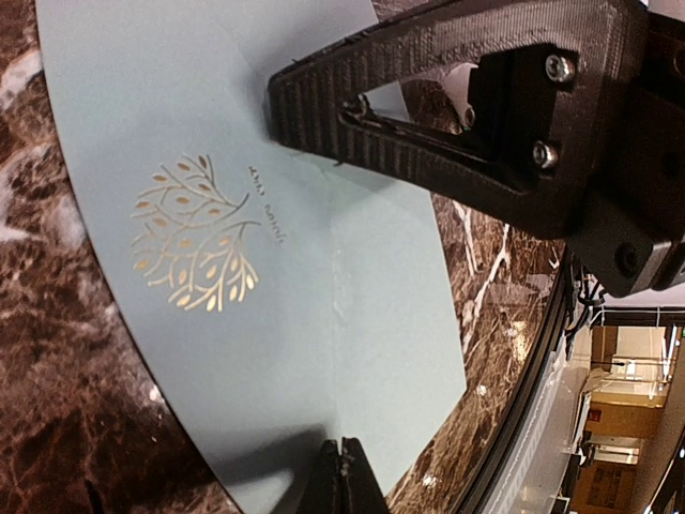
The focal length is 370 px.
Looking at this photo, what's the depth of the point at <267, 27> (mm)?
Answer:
83 mm.
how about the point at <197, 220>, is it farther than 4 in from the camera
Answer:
No.
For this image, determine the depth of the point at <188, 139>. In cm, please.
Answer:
6.9 cm.
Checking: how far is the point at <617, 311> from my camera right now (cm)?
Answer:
60.3 cm.
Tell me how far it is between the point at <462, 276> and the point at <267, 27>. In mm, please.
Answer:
127 mm.
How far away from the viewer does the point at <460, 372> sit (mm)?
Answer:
156 mm.
